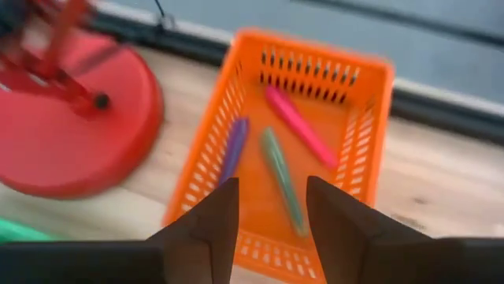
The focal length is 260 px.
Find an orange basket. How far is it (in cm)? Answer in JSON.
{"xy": [335, 81], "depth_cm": 20.4}
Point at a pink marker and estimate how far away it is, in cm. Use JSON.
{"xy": [277, 99], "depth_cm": 22.1}
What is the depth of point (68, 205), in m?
0.21
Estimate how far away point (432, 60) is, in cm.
103.6
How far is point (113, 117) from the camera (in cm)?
20.4
